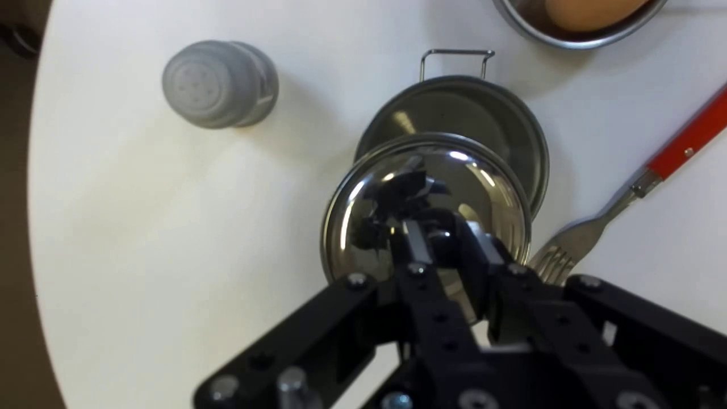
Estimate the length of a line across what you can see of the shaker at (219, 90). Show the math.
Actual span ≈ 3.6 cm
Edges: (219, 41), (219, 128)
Apparent span = 128 - 41 = 87 px
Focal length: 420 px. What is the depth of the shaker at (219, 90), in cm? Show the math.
Depth = focal length · actual span / apparent span = 420 · 3.6 / 87 = 17.4 cm
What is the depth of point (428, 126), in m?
0.226
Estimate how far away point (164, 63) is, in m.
0.227
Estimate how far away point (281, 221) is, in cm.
25.2
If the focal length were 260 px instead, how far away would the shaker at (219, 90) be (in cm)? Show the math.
Depth = focal length · actual span / apparent span = 260 · 3.6 / 87 = 10.8 cm
